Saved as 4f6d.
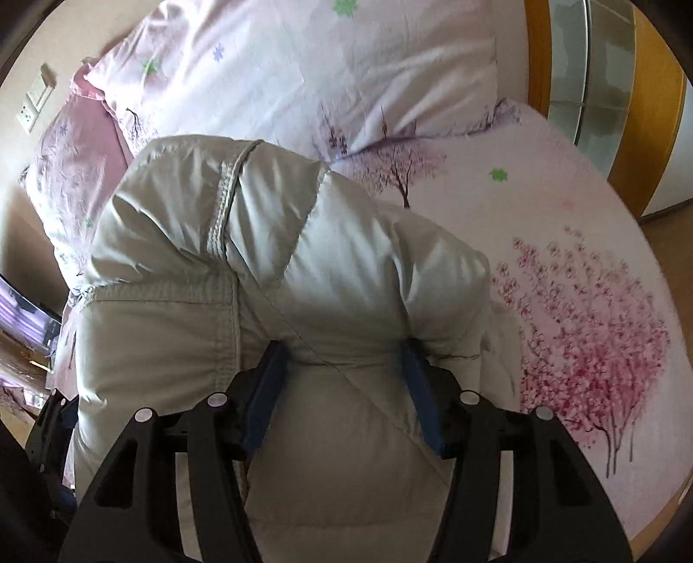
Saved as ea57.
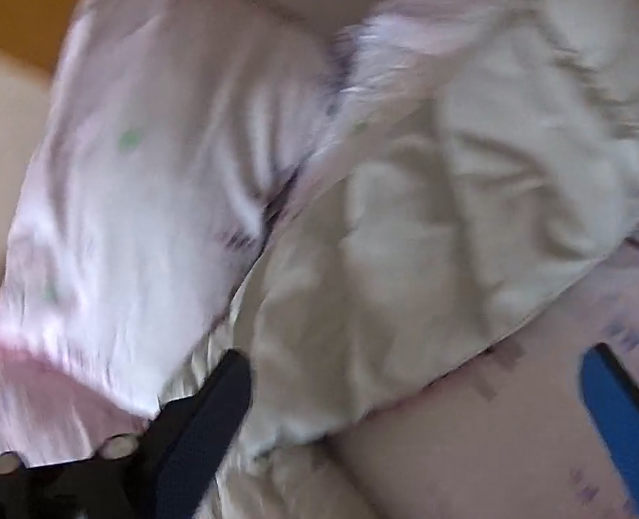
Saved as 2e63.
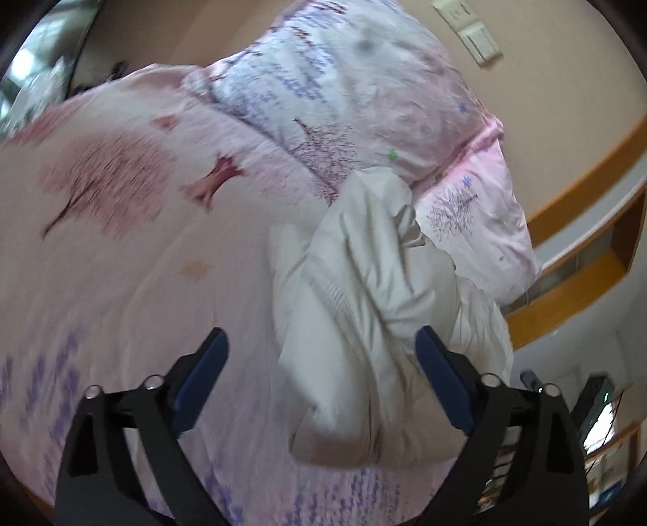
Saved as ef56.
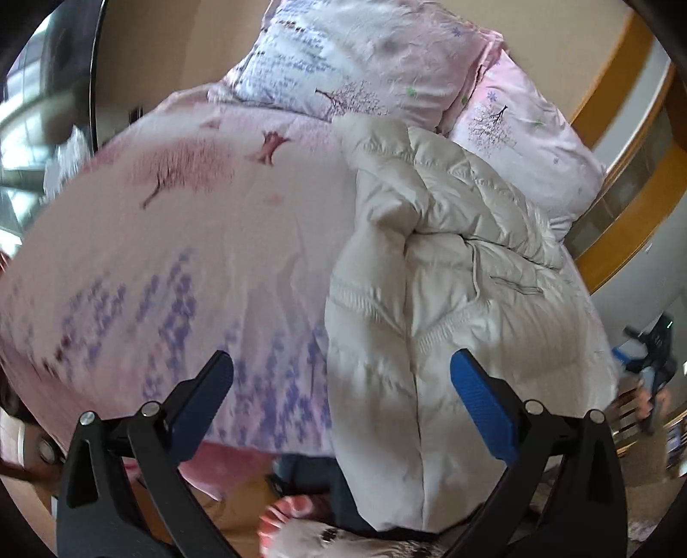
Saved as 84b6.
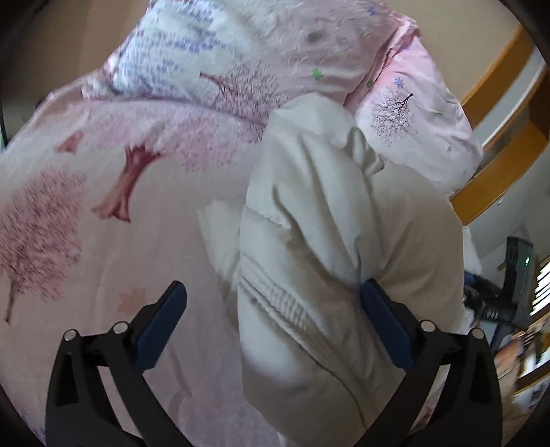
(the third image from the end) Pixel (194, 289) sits 15.9 cm from the camera.
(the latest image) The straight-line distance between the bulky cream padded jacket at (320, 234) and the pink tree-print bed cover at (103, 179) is 18.7 cm.
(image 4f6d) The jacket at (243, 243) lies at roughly 9.9 cm from the camera.
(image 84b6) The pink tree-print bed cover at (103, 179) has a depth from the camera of 14.2 cm.
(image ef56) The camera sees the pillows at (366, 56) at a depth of 33.6 cm.
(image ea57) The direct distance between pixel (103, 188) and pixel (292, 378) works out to 30.7 cm.
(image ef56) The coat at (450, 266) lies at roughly 18.2 cm from the camera.
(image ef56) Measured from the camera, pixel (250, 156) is 26.6 cm away.
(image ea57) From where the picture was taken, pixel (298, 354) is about 24.1 cm away.
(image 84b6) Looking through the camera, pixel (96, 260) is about 11.0 cm away.
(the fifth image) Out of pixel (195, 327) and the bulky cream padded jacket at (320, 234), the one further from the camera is pixel (195, 327).
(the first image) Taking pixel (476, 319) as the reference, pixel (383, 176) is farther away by 17.3 cm.
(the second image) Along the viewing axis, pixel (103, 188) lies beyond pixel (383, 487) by 19.1 cm.
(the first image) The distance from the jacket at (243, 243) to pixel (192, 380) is 6.5 cm.
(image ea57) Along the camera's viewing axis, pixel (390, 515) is 21.8 cm out.
